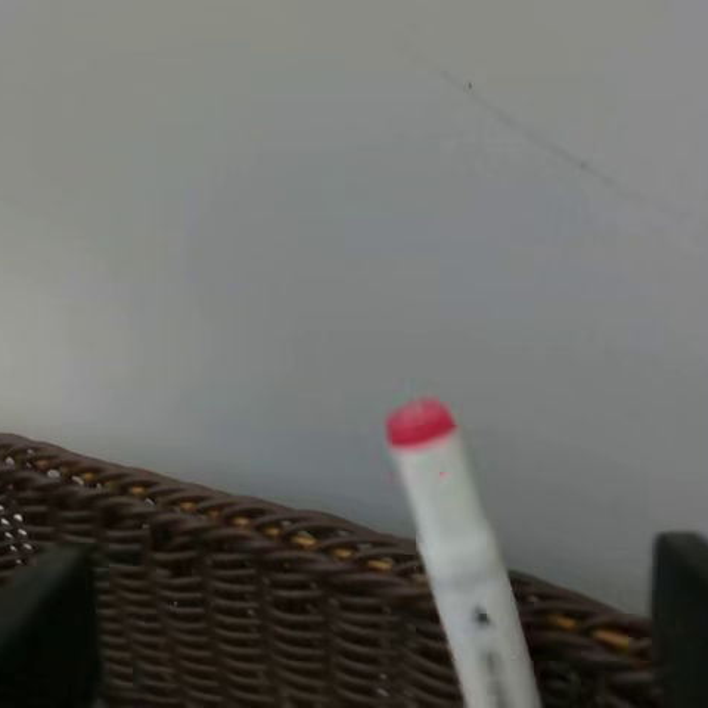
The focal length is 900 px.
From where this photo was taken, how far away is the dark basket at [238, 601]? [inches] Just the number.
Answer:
12.7
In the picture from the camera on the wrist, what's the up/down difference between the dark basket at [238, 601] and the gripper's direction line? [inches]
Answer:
5.2 down
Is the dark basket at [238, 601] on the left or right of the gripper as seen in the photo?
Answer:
left
